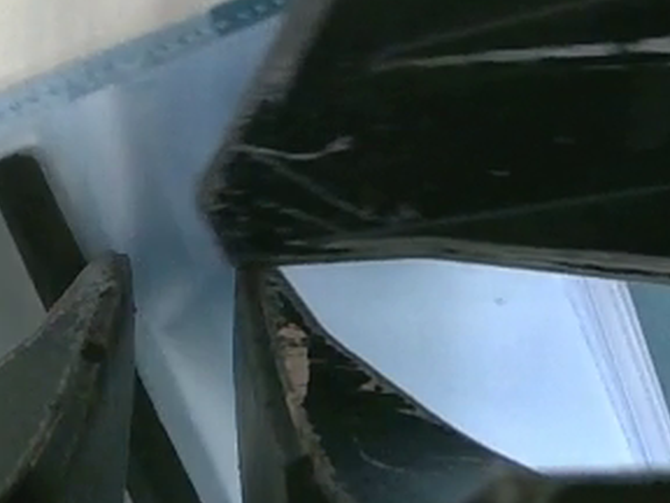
Question: Compare the depth of the spot at (x=15, y=397) and the spot at (x=410, y=203); which is closer to the camera?
Options: the spot at (x=15, y=397) | the spot at (x=410, y=203)
Answer: the spot at (x=15, y=397)

Question: Compare the depth of the spot at (x=354, y=208) and the spot at (x=494, y=355); which is closer to the camera?
Options: the spot at (x=494, y=355) | the spot at (x=354, y=208)
Answer: the spot at (x=354, y=208)

Question: Compare the depth of the spot at (x=417, y=22) and the spot at (x=91, y=166); which is closer to the camera?
Options: the spot at (x=417, y=22) | the spot at (x=91, y=166)
Answer: the spot at (x=417, y=22)

Question: Under 20 centimeters from the camera, the spot at (x=331, y=406)?
Options: No | Yes
Answer: Yes

Question: Find the distance between the spot at (x=417, y=22) and the spot at (x=494, y=355).
Options: 7.4 centimeters | 11.2 centimeters
Answer: 7.4 centimeters

Question: Could you tell me how far apart the spot at (x=331, y=406) and the spot at (x=410, y=203) really are?
Options: 3.1 centimeters | 5.6 centimeters
Answer: 3.1 centimeters

